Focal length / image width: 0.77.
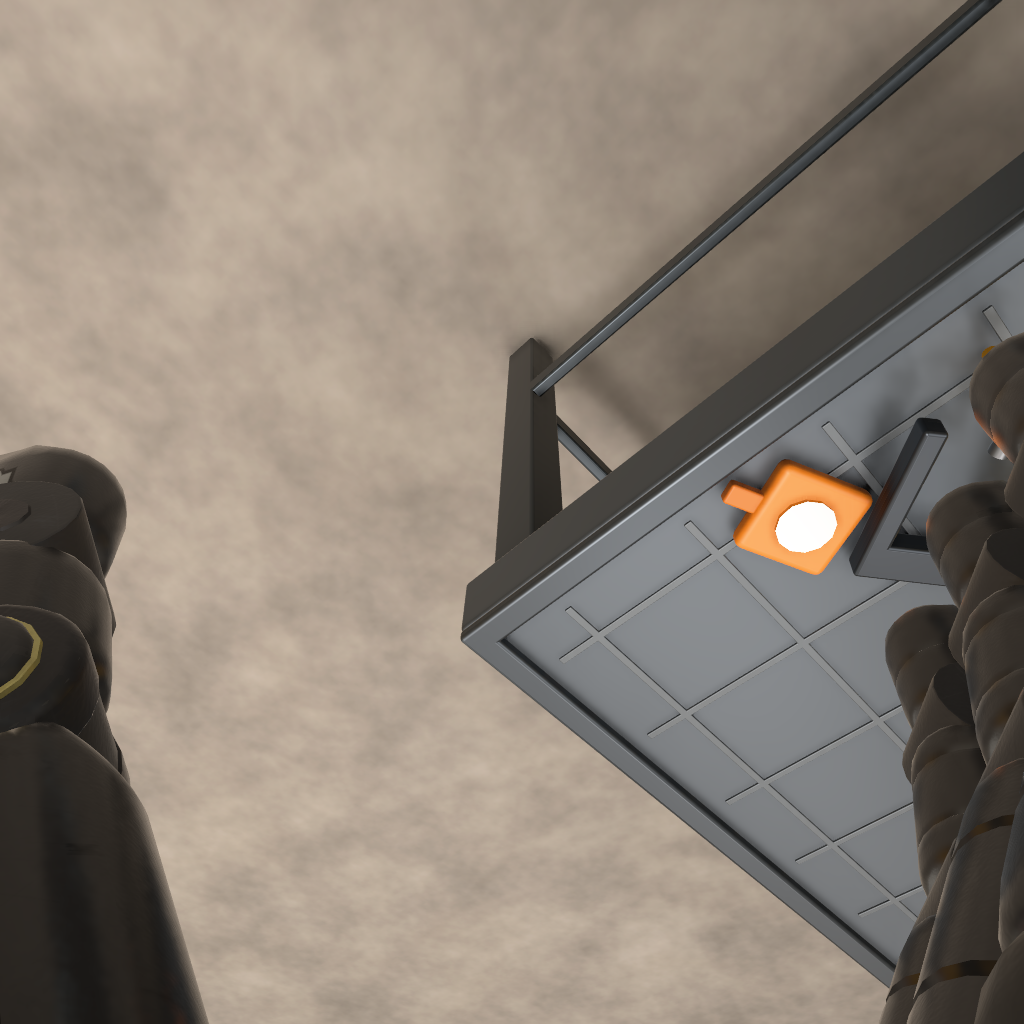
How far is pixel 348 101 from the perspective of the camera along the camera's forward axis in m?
1.264

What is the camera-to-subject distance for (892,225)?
134.2cm

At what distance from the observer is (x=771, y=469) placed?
68.7 centimetres

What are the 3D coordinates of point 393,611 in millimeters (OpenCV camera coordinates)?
(-266, 224, 1783)

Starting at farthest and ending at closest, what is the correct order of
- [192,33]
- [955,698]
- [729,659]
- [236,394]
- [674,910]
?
[674,910], [236,394], [192,33], [729,659], [955,698]

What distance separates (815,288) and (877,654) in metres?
0.829

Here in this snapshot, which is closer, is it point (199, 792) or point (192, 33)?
point (192, 33)

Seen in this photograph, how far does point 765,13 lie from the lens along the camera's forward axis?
1.192 m

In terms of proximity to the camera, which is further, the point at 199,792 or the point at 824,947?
the point at 824,947

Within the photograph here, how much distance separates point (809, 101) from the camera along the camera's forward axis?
1250 millimetres

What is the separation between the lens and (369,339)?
1.463m

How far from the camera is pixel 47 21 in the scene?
3.994ft

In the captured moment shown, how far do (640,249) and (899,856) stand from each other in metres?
0.992

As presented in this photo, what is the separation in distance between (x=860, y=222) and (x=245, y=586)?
1410 mm

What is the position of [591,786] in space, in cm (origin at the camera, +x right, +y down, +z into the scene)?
(20.6, 71.3, 206.0)

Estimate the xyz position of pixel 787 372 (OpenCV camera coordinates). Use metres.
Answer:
(0.229, -0.116, 0.661)

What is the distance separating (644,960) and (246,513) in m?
1.864

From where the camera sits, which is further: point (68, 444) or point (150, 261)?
point (68, 444)

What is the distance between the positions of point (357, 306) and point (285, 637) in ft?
2.648

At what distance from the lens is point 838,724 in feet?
2.752

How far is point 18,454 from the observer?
15.0cm

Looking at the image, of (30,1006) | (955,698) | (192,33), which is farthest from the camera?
(192,33)

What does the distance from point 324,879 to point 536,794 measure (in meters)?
0.711
